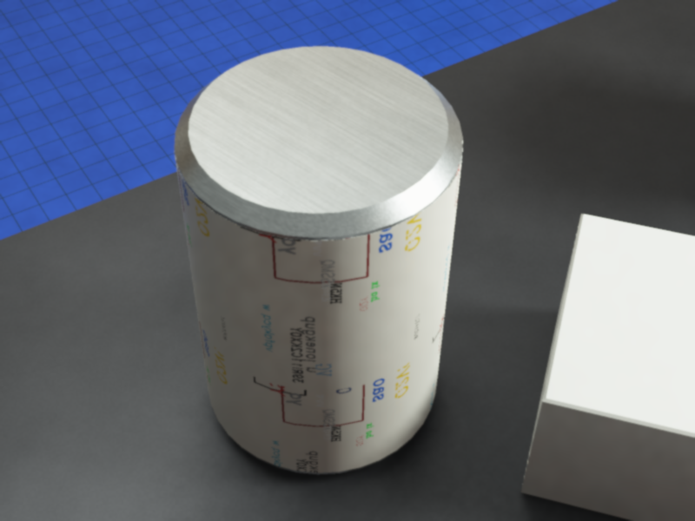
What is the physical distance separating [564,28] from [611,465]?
0.252 metres

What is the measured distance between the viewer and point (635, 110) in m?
0.455

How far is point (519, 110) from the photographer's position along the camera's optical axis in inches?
17.88

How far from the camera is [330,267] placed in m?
0.261

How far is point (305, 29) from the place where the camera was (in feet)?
5.589

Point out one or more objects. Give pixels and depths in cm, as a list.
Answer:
- can (320, 251): 25.7 cm

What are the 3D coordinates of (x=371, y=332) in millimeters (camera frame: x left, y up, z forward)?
(-6, -19, 283)

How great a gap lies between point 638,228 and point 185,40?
1425mm

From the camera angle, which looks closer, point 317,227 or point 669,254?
point 317,227

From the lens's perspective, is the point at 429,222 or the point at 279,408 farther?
the point at 279,408

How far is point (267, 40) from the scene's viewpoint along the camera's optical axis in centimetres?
168.4

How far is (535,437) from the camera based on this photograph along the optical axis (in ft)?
1.004

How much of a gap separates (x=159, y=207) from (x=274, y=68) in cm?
13.5

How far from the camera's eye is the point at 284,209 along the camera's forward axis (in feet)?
0.833

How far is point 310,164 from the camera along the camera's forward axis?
26.5cm

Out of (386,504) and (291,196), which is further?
(386,504)

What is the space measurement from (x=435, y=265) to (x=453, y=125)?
37 mm

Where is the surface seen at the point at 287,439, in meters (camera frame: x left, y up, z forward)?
(0.018, -0.052, 0.316)
